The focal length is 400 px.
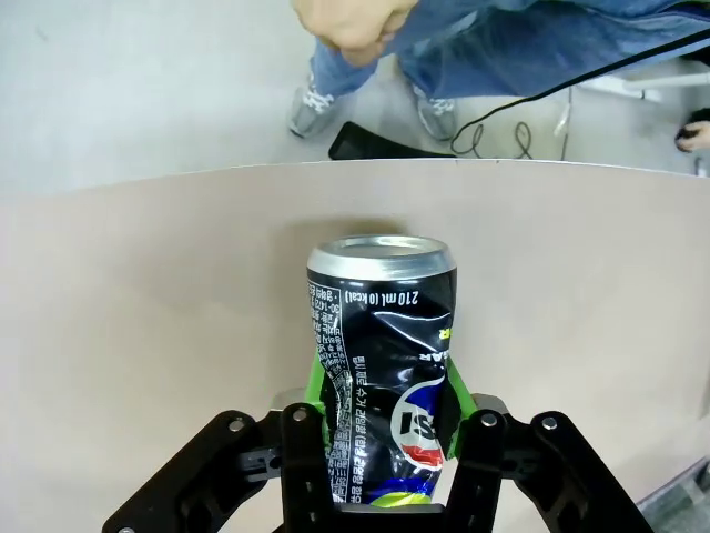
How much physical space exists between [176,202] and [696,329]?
0.347 metres

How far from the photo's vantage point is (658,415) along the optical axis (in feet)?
0.786

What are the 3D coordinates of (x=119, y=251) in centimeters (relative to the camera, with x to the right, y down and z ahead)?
(-9.6, -0.9, 14.5)

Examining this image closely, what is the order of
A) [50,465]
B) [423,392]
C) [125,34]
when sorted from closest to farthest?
[423,392], [50,465], [125,34]

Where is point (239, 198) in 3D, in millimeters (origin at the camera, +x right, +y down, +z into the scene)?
(-45, -29, 150)

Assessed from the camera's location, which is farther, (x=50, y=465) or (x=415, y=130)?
(x=415, y=130)

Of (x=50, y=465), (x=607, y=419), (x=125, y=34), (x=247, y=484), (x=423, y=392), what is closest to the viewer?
(x=247, y=484)

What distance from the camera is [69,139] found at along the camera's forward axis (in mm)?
732

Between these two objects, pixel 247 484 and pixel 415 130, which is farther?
pixel 415 130

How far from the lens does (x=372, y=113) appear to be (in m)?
0.871

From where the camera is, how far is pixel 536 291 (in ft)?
0.608

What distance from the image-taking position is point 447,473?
0.670ft

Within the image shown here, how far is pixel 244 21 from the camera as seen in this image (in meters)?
0.753

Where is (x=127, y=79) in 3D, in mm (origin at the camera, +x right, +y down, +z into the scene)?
(-515, -436, 735)

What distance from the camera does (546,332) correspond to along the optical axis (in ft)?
0.632

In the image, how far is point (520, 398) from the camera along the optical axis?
200mm

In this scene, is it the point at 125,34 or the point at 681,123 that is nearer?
the point at 125,34

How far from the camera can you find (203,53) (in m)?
0.761

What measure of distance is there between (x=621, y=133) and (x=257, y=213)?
131.6 centimetres

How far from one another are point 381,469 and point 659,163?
4.912 feet

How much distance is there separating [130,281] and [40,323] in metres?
0.055

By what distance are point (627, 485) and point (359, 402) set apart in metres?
0.304

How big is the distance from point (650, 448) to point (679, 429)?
44mm
